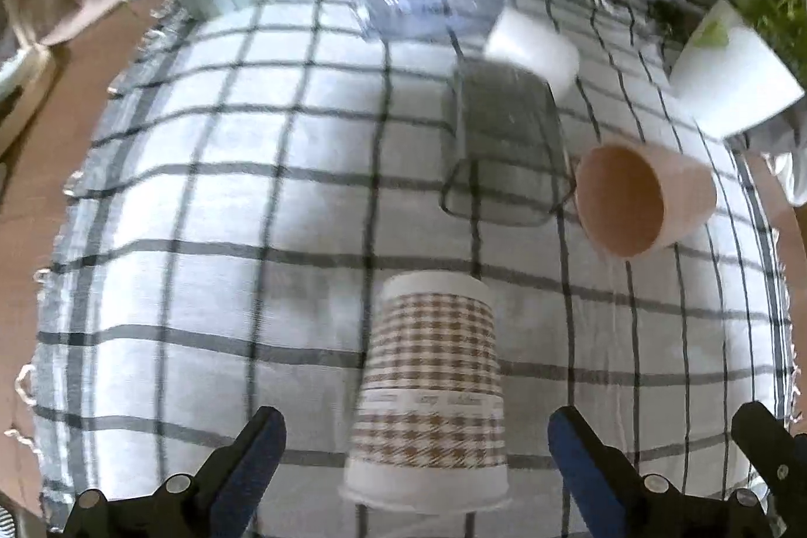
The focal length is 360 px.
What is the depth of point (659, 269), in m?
0.226
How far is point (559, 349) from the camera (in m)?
0.201
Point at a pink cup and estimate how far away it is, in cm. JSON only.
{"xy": [644, 199], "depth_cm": 18.0}
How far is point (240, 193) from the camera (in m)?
0.190
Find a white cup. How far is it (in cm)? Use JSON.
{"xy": [532, 50], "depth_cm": 17.8}
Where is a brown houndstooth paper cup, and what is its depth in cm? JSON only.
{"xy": [429, 389], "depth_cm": 12.8}
